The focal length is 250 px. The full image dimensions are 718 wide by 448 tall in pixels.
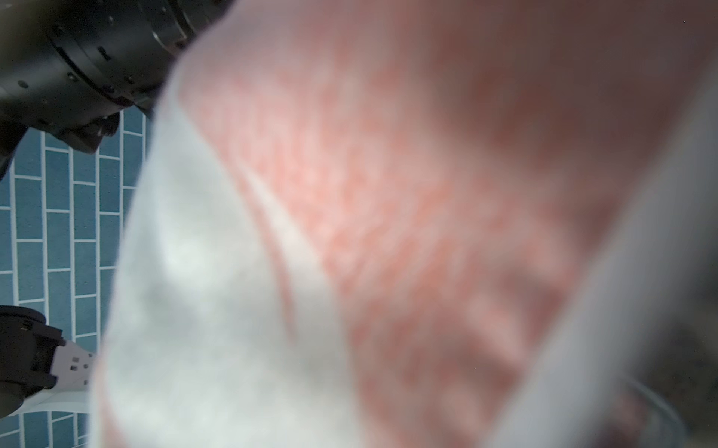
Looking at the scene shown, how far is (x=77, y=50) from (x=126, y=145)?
0.655m

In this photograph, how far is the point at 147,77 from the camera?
0.141m

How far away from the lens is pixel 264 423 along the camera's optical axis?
67 mm

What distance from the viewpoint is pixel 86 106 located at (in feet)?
0.489

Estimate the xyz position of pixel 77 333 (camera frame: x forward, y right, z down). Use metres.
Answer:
(0.601, -0.675, 0.234)

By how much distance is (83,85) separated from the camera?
137 millimetres

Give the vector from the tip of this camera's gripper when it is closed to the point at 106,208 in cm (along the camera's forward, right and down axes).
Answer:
(50.7, -60.8, -9.7)

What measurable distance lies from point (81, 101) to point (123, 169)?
629mm

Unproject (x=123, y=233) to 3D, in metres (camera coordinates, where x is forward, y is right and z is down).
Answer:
(0.587, -0.552, 0.009)

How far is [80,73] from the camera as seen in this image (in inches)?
5.28

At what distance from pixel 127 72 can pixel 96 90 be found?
0.024 metres

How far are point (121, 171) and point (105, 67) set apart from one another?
65.7 centimetres

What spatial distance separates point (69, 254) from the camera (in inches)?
22.54

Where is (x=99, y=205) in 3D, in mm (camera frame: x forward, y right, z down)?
(596, -616, -51)

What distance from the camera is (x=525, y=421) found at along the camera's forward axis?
2.65 inches

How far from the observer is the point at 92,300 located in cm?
60.7

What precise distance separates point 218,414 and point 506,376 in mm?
77

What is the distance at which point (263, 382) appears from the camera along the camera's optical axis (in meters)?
0.070

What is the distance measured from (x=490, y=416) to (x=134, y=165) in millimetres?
838
